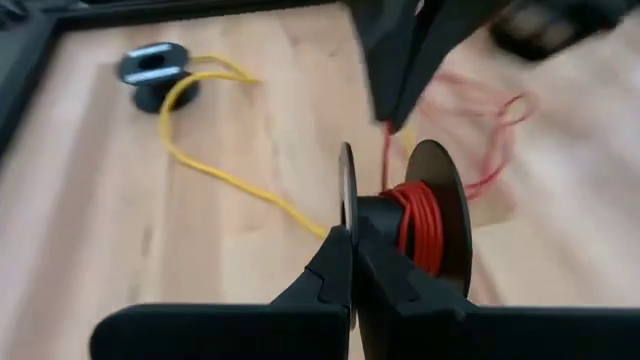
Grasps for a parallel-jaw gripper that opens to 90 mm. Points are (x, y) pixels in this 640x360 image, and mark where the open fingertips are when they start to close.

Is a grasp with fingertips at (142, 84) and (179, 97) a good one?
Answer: No

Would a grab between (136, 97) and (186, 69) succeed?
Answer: No

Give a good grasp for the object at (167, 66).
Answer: [[116, 89], [196, 104]]

